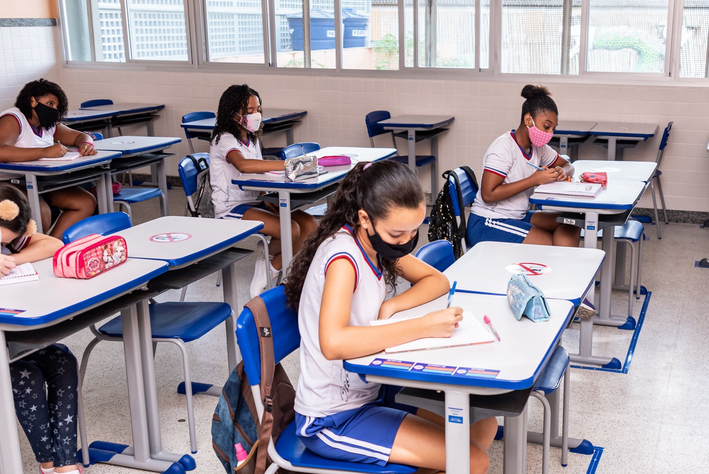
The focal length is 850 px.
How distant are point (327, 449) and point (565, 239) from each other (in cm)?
258

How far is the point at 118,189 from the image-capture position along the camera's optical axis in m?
6.40

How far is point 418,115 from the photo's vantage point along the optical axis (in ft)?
25.8

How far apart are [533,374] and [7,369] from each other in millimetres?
1520

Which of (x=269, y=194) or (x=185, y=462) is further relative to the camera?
(x=269, y=194)

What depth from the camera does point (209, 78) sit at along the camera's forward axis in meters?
8.67

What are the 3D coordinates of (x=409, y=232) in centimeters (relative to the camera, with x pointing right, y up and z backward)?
(15, 1, -229)

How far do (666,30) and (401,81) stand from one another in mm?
2424

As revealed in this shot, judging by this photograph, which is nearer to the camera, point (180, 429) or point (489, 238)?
point (180, 429)

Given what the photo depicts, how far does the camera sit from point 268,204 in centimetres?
514

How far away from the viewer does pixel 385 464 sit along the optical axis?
2233 millimetres

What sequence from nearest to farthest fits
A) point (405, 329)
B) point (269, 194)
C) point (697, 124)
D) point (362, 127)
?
point (405, 329)
point (269, 194)
point (697, 124)
point (362, 127)

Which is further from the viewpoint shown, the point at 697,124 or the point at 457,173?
the point at 697,124

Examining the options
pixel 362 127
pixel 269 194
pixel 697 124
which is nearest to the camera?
pixel 269 194

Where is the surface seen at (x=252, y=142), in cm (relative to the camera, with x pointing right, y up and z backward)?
(-59, 56, -520)

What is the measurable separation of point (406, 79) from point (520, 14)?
1.21 metres

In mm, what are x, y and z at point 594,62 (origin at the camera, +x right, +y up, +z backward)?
(2100, 1530, -7290)

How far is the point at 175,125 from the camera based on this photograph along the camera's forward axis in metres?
8.93

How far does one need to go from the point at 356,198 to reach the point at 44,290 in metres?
1.06

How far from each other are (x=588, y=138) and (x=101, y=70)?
509cm

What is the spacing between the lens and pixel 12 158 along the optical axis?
17.8ft

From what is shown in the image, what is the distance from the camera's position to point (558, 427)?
130 inches

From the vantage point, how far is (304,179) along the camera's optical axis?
487 centimetres
